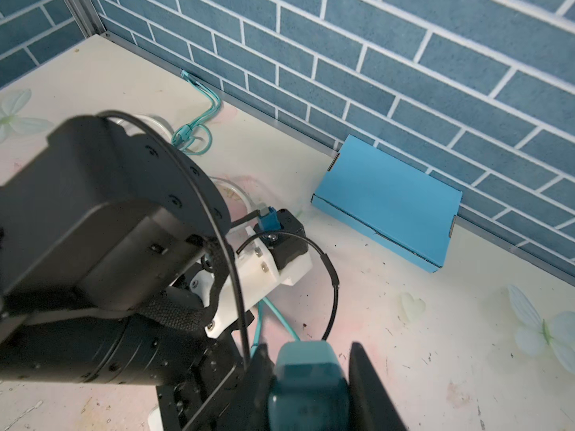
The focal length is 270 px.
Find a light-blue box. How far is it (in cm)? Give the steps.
Location: (380, 196)
Endpoints: (328, 168), (451, 235)
Size in pixels = sqrt((451 - 328)^2 + (235 - 168)^2) = 140 px
Real size: about 19.9 cm
Distance = focal length * real size / size in pixels = 270 * 19.9 / 140 = 38.4 cm
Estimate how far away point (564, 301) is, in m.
0.39
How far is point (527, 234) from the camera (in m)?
0.41
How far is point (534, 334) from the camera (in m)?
0.36
